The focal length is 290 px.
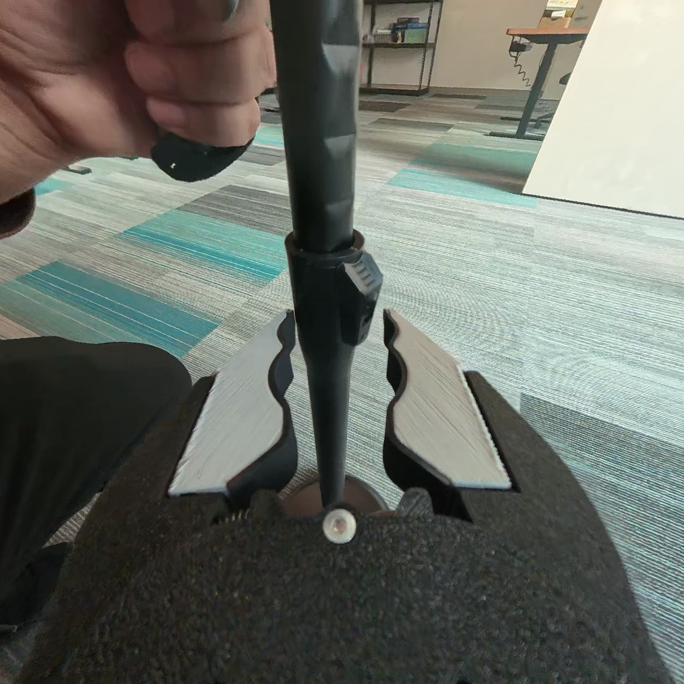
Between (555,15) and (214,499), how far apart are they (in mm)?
3911

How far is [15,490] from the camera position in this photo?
0.24 meters

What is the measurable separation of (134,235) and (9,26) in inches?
65.34

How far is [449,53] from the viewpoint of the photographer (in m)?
4.97

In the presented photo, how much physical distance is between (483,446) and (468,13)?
723.4cm

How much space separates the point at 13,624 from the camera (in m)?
0.46

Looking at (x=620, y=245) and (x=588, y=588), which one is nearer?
(x=588, y=588)

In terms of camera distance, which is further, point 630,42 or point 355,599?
point 630,42

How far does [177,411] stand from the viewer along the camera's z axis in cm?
8.0

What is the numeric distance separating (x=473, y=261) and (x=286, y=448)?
1.37 metres

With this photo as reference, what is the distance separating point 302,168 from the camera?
9.5cm

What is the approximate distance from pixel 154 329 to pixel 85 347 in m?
0.69

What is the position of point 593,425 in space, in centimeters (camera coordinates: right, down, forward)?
(62.1, 20.6, 71.7)

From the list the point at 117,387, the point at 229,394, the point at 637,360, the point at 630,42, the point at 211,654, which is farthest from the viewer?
the point at 630,42

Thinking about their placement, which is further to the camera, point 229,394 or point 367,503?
point 367,503

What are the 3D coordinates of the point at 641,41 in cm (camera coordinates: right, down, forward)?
(128.2, -129.3, 123.8)

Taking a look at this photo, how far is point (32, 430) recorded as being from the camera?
0.26m

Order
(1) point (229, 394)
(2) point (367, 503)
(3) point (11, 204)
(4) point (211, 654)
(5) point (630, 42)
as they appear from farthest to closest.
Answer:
1. (5) point (630, 42)
2. (2) point (367, 503)
3. (3) point (11, 204)
4. (1) point (229, 394)
5. (4) point (211, 654)

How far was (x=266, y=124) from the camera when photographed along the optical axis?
10.971ft

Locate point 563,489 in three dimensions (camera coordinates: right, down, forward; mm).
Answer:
(47, 32, 62)

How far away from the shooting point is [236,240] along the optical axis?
1.37m

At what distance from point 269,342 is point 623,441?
0.93 m

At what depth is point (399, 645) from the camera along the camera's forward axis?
39 mm
